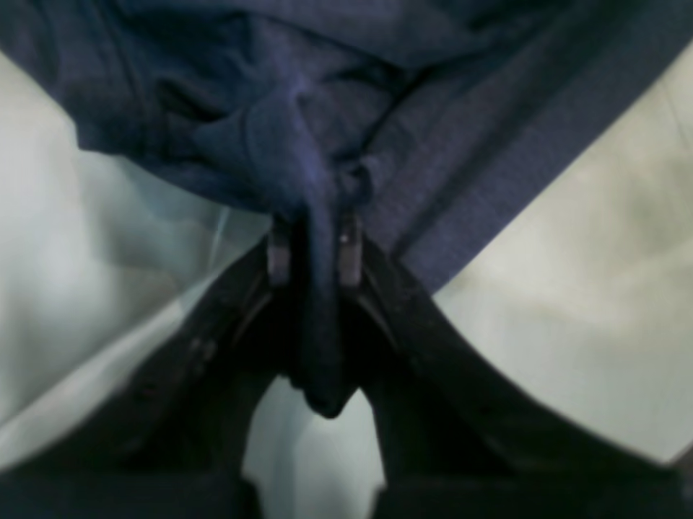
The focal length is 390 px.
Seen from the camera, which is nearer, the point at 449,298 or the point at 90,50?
the point at 90,50

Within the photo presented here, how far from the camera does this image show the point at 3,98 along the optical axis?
130 mm

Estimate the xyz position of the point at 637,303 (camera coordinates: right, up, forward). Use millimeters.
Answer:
(138, -21, 195)

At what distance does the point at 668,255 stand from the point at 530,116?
10.2 cm

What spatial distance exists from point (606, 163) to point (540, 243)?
45 mm

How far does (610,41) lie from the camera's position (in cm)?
16.3

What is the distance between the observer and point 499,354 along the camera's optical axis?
18.7 centimetres

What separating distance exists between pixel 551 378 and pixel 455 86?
0.464 feet

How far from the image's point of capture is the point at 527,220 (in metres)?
0.179

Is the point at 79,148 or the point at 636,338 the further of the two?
the point at 636,338

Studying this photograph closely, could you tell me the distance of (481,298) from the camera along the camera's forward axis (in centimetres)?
18.1

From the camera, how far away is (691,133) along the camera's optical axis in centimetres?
18.6

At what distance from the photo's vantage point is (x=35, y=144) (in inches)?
5.28

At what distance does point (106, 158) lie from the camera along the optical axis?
139mm

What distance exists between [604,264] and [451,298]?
75 mm

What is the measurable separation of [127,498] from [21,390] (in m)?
0.157

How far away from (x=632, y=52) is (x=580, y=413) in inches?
6.43

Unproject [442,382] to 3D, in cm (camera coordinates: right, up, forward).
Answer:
(1.5, -1.9, 6.2)

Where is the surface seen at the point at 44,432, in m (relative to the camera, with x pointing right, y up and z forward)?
(-0.124, -0.071, 0.150)

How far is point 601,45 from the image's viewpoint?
0.162m
